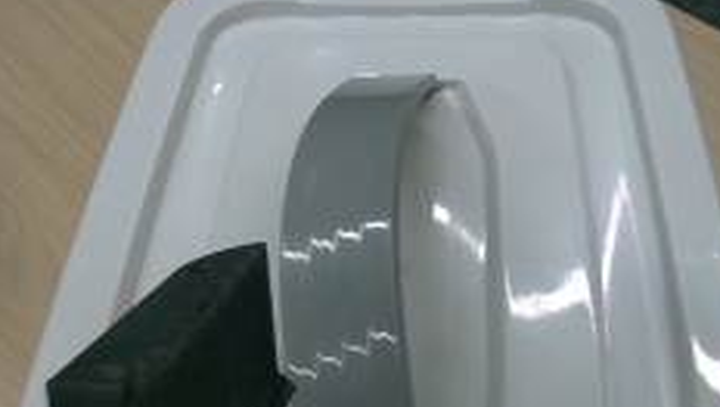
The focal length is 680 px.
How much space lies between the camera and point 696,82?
35.7cm

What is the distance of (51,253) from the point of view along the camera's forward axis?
34.9 cm

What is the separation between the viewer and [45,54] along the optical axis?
42.6cm

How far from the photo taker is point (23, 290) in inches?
13.37

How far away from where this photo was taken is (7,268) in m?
0.347

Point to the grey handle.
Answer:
(370,312)

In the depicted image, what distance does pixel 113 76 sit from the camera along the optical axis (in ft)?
1.348

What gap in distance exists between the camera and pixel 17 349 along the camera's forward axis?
323 mm

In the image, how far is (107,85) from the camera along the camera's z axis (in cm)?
40.7
